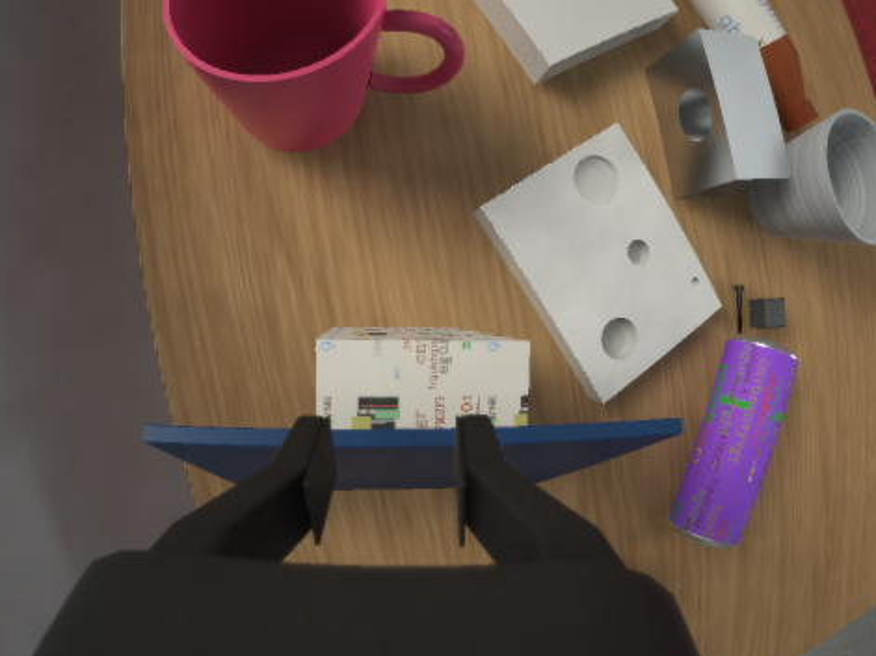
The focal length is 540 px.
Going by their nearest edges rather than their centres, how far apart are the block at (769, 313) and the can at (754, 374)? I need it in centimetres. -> 1.3 cm
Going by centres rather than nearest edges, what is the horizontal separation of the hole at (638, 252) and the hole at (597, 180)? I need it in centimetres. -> 4.9 cm
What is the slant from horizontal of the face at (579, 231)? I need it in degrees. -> 0 deg
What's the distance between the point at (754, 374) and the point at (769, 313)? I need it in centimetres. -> 5.7 cm
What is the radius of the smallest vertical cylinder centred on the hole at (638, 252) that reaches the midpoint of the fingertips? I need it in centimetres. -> 17.0 cm
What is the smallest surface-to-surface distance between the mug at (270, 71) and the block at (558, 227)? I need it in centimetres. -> 6.8 cm
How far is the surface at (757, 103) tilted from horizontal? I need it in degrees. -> 0 deg
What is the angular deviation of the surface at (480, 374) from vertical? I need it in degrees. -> 90 deg
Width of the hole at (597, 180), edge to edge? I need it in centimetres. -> 3.1 cm
